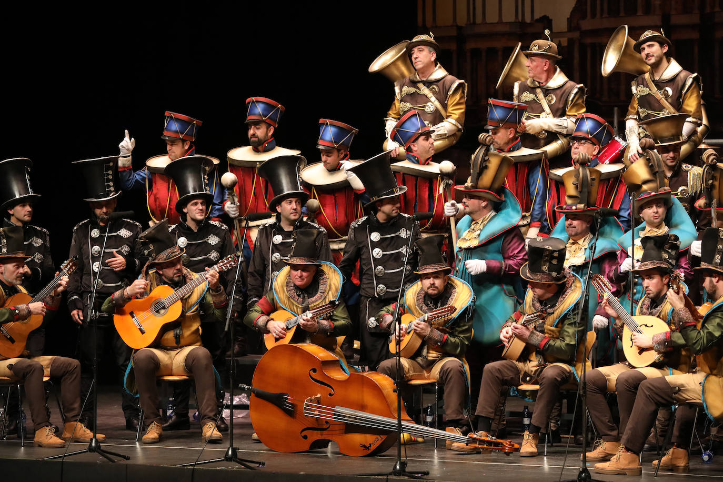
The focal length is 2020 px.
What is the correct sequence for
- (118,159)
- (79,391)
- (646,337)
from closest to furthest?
(646,337), (79,391), (118,159)

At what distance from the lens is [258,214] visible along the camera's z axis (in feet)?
45.6

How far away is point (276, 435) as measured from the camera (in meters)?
12.6

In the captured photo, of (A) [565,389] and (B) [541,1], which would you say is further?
(B) [541,1]

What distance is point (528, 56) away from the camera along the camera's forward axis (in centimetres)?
1647

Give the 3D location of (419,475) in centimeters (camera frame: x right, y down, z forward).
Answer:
(31, 125, 1074)

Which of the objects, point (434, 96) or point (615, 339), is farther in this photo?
point (434, 96)

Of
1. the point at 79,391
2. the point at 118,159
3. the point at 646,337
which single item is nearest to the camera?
the point at 646,337

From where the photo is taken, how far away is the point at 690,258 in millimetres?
13547

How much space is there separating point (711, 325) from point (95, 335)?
3.64m

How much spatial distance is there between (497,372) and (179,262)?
280cm

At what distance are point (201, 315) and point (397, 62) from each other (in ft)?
11.9

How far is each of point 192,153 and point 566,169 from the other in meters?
3.73

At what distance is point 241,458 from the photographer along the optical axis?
38.7 feet

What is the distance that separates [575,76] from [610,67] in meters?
2.08

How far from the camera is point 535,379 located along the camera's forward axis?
41.7 ft

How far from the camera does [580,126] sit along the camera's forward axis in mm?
15234

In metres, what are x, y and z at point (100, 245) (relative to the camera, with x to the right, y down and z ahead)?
(-1.95, 0.04, 15.08)

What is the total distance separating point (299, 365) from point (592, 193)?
2.72 metres

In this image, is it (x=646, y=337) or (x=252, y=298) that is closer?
(x=646, y=337)

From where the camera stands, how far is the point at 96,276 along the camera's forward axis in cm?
1506

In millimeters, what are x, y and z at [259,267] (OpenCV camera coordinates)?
(-752, 195, 14867)

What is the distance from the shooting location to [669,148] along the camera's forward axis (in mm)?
14625
